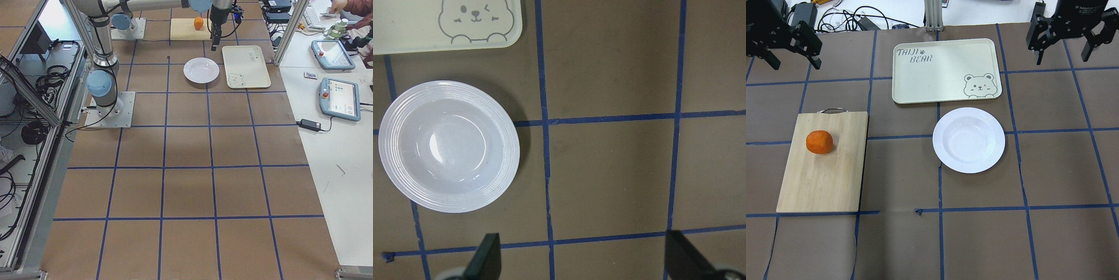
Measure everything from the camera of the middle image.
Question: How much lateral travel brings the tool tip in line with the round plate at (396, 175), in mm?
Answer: Measured left/right from the fingertips, the round plate at (396, 175) sits 282 mm left.

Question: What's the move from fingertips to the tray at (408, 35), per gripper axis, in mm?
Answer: The move that takes the tool tip to the tray at (408, 35), in its own frame, is 249 mm left, 190 mm up and 280 mm forward.

